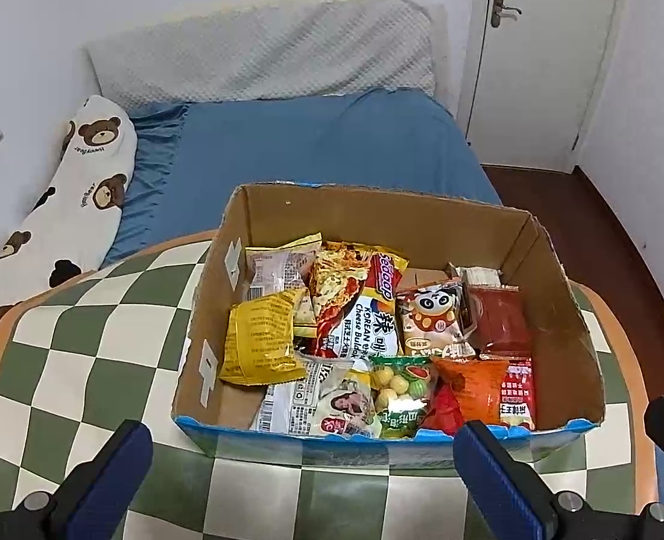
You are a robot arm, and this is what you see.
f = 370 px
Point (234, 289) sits 37.2 centimeters from the camera.
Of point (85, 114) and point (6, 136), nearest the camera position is point (6, 136).
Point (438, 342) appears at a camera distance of 35.8 centimeters.
